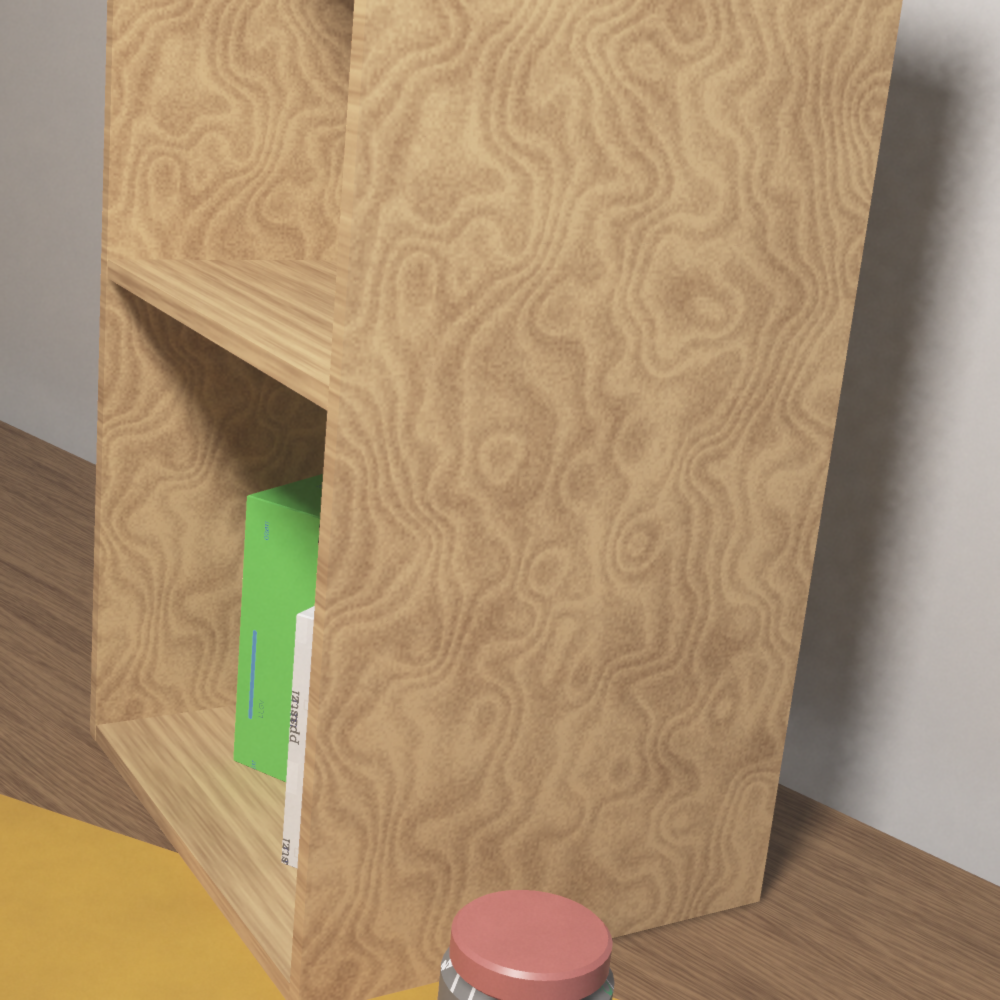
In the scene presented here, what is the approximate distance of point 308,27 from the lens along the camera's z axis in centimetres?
96.5

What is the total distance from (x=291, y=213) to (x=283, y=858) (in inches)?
15.07

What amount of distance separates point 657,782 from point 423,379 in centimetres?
27.1

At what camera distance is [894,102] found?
1033 millimetres

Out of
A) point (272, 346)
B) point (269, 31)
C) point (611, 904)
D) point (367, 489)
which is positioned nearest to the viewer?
point (367, 489)

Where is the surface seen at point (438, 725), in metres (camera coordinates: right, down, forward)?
(-0.029, 0.106, 0.770)

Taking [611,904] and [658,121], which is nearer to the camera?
[658,121]

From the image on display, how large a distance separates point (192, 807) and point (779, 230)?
0.462 metres

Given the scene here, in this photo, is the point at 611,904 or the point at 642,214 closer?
the point at 642,214

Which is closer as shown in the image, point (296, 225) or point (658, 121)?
point (658, 121)

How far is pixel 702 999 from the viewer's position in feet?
2.719

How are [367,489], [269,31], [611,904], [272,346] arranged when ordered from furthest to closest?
[269,31], [611,904], [272,346], [367,489]

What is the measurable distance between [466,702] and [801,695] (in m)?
0.441

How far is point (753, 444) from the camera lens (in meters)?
0.817

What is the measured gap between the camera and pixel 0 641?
3.852 feet

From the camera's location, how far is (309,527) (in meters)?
0.931

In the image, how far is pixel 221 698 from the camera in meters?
1.072

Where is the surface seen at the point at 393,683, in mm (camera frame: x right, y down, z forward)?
(-49, 84, 749)

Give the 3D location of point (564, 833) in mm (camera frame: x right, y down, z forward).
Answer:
(33, 169, 831)

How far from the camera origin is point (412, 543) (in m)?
0.732

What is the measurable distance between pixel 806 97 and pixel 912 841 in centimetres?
55.2

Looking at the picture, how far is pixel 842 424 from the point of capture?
1.095m

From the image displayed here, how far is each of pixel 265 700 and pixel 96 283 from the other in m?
0.854
